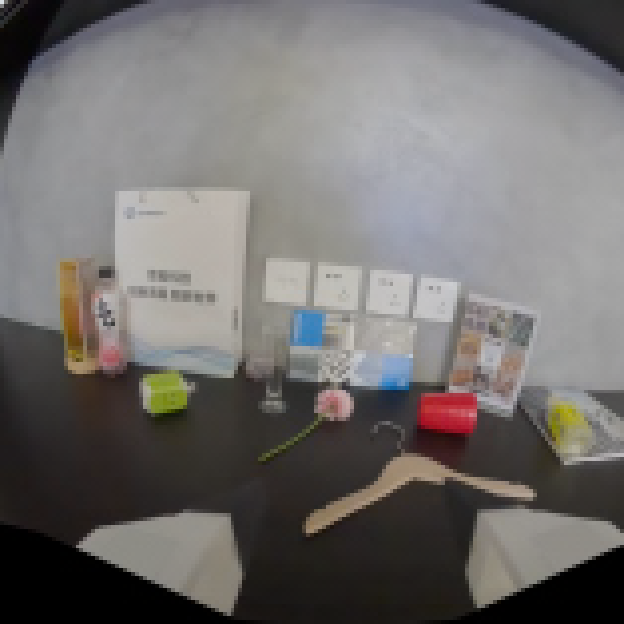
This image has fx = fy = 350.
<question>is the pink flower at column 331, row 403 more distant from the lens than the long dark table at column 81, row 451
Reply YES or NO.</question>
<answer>YES</answer>
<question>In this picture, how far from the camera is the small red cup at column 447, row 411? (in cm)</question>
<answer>I'd estimate 49.8cm.</answer>
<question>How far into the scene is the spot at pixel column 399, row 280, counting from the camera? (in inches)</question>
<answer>About 26.4in from the camera.</answer>
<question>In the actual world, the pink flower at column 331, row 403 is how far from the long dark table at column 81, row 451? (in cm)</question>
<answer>It's about 40.7cm.</answer>
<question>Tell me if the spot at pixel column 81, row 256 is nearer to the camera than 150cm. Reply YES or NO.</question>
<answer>YES</answer>
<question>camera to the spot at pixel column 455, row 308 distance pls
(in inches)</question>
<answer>About 26.5in.</answer>
